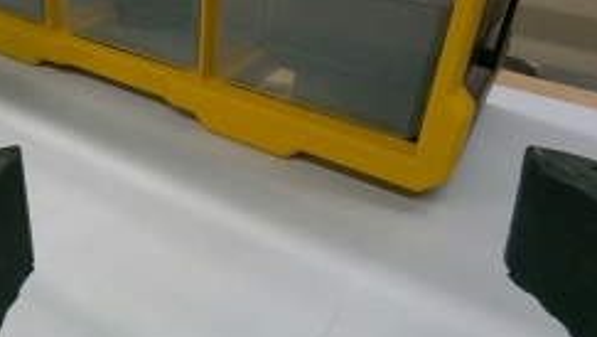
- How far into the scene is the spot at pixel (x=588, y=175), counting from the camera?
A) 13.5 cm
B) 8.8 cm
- B
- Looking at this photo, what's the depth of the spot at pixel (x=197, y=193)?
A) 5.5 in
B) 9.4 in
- B
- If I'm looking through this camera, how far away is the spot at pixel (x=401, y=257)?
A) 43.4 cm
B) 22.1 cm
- B
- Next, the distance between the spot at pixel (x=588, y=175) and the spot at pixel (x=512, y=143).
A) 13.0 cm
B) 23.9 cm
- B
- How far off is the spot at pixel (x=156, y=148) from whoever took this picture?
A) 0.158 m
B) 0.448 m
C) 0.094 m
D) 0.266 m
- D
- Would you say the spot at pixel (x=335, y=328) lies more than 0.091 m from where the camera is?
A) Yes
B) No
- A
